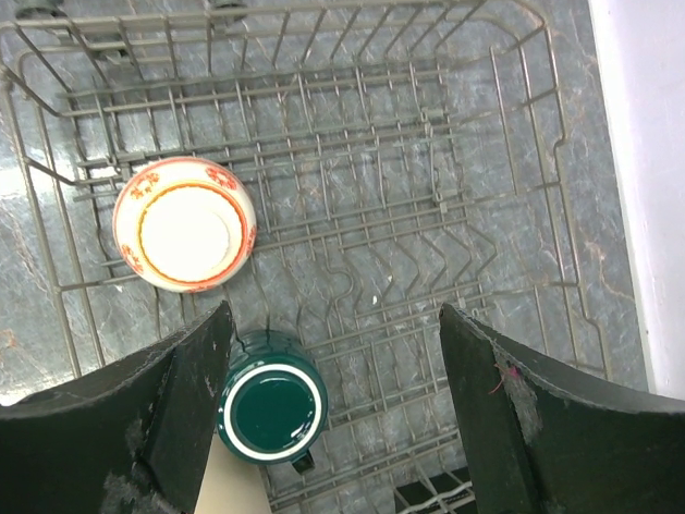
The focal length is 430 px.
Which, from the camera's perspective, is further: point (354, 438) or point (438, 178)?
point (438, 178)

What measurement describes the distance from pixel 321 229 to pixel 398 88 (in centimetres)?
16.9

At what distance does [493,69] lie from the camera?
479 millimetres

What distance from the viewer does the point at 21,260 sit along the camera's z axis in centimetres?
33.9

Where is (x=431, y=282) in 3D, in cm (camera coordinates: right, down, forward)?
(9.4, 2.7, 44.8)

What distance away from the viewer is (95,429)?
66 mm

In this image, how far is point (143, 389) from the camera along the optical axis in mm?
82

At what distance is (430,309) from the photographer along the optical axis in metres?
0.45

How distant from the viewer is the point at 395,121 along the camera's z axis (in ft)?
1.44

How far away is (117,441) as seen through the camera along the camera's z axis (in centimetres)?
7.2

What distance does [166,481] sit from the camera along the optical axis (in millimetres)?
92

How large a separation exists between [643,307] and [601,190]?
16.4 cm

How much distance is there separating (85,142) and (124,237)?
0.347 feet

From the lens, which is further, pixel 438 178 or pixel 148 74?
pixel 438 178

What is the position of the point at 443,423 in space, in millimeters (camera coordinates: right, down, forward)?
(108, 177, 452)

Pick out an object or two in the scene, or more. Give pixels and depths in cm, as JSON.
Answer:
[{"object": "small red-and-white bowl", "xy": [184, 224], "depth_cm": 30.4}, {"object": "dark green mug", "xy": [271, 412], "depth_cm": 30.3}]

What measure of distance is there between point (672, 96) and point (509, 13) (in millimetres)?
209

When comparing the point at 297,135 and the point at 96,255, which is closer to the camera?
the point at 96,255
